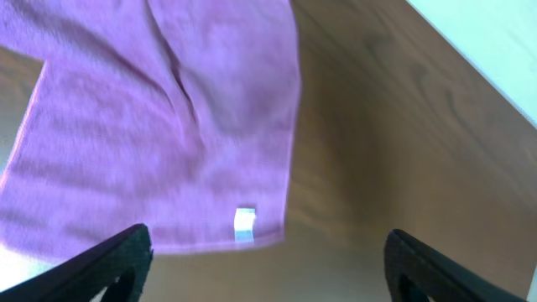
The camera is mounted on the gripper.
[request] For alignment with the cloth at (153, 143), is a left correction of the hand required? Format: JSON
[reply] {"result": true}
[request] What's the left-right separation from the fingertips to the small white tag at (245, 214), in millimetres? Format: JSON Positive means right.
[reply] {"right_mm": -24}
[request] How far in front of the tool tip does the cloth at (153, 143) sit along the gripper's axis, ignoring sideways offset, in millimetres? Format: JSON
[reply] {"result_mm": 175}
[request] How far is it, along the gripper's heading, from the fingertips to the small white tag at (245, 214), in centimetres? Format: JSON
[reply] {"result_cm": 17.7}
